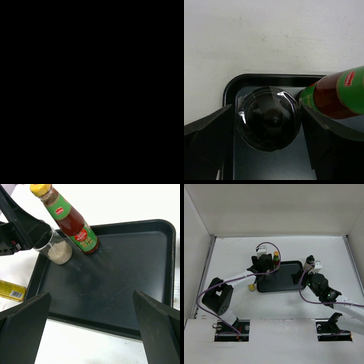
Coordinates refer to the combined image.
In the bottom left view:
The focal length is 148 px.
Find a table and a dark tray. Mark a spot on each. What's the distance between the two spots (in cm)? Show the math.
Table: pixel (87, 352), depth: about 29.1 cm
Dark tray: pixel (133, 278), depth: about 30.6 cm
Gap in the image plane: about 17.5 cm
Depth gap = 30.6 - 29.1 = 1.5 cm
Total distance = sqrt(gap in the image plane^2 + depth gap^2) = sqrt(17.5^2 + 1.5^2) = 17.6 cm
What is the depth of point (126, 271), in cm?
31.6
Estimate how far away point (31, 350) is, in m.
0.106
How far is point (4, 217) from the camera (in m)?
0.629
